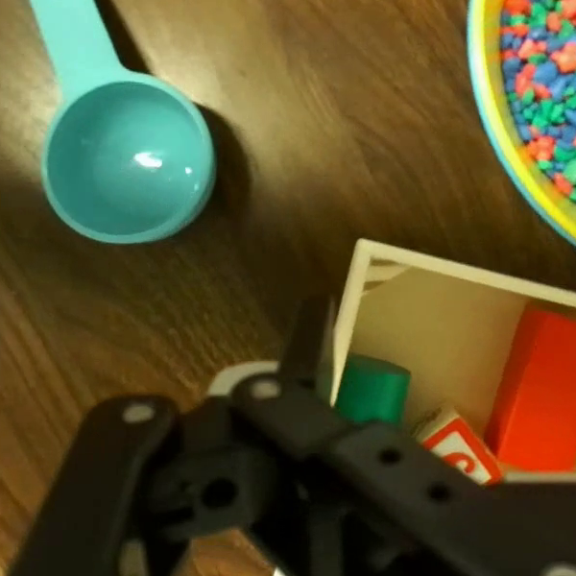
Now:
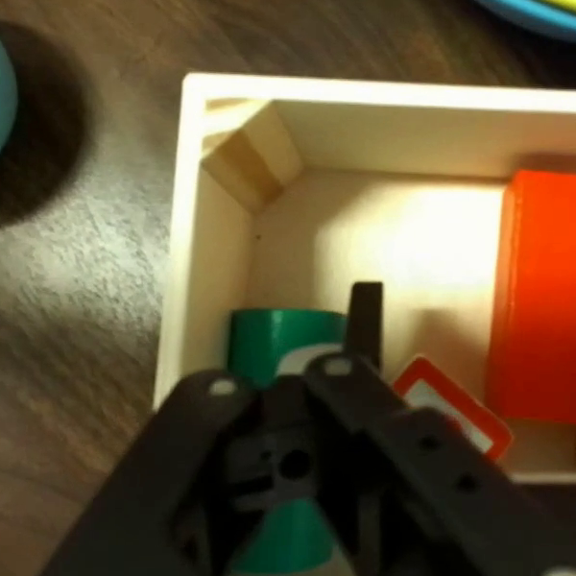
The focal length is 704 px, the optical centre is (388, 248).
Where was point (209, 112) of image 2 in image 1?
[371, 266]
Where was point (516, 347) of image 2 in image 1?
[517, 422]
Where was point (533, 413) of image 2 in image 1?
[517, 463]
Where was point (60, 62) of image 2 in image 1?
[238, 145]
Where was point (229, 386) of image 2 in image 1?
on the gripper
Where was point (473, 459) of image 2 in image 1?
on the gripper
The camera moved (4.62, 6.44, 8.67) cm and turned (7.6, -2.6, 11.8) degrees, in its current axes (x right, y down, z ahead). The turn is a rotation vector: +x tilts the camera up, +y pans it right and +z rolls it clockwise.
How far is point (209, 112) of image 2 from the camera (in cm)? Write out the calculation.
In image 1: (371, 266)
Lens distortion: small
Corrected for the turn = (371, 266) rotated by (-7.6, 2.6, -11.8) degrees = (417, 360)
Disparity in y = 360 - 112 = 248 px
Pixels from centre = 360 - 248 = 112 px
Depth = (focal length * move down - pixels from centre * move ahead) / disparity = (704 * 6.44 - 112 * 8.67) / 248 = (4533.76 - 971.04) / 248 = 3562.72 / 248 = 14.4 cm
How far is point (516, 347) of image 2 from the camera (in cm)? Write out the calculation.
In image 1: (517, 422)
Lens distortion: small
Corrected for the turn = (517, 422) rotated by (-7.6, 2.6, -11.8) degrees = (601, 491)
Disparity in y = 491 - 347 = 144 px
Pixels from centre = 491 - 248 = 243 px
Depth = (focal length * move down - pixels from centre * move ahead) / disparity = (704 * 6.44 - 243 * 8.67) / 144 = (4533.76 - 2106.81) / 144 = 2426.95 / 144 = 16.9 cm
